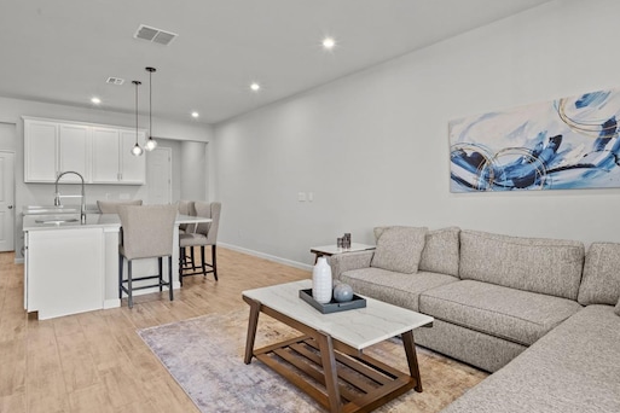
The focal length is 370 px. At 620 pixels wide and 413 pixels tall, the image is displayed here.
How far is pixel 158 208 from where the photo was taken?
3.94 m

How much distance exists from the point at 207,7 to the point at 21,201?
5.26 m

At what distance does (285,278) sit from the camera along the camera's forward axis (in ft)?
16.3

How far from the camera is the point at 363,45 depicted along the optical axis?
12.3 ft

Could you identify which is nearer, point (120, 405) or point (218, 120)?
point (120, 405)

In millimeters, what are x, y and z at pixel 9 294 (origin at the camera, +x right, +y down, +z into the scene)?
(-3368, 980, 4429)

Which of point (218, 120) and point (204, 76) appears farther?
point (218, 120)

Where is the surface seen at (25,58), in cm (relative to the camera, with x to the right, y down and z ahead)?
(-320, -168, 438)

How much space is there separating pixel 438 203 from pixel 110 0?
3366mm

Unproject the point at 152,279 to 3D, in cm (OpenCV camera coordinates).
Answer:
(-181, 85, 446)

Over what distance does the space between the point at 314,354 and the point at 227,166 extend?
5.76 meters

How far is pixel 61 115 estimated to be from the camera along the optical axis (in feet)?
21.8

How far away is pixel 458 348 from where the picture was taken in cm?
240

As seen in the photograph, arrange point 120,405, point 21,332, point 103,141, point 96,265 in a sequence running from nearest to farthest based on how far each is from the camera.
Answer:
point 120,405, point 21,332, point 96,265, point 103,141

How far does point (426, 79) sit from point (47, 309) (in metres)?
4.27

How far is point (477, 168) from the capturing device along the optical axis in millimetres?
3289

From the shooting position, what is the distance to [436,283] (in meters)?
2.85

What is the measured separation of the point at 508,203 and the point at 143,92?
207 inches

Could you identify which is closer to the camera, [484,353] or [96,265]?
[484,353]

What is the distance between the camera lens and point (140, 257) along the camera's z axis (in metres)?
3.94

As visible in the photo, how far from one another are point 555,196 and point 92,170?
22.8ft

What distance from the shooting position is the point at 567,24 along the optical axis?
271 cm

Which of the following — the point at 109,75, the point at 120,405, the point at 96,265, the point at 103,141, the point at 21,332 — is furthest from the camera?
the point at 103,141
